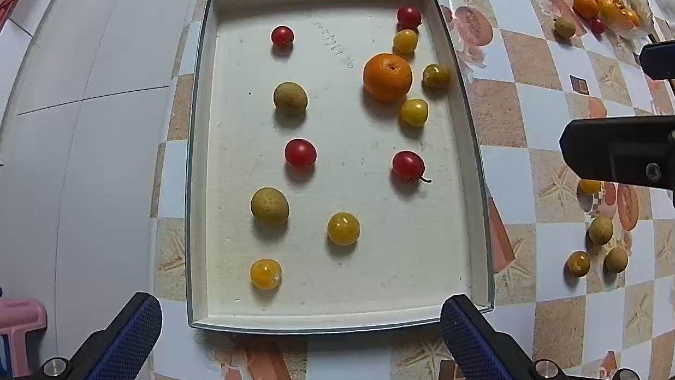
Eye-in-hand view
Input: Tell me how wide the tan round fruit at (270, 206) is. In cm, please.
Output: 2.6 centimetres
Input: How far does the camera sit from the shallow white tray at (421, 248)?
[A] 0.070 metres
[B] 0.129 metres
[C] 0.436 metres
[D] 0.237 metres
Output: D
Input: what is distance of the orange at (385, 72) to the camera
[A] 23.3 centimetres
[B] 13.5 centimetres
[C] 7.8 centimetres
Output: A
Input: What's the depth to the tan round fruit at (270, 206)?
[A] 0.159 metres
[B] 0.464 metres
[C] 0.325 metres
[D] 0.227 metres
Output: D
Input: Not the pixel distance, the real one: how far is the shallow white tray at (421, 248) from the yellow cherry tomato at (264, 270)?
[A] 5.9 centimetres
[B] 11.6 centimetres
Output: B
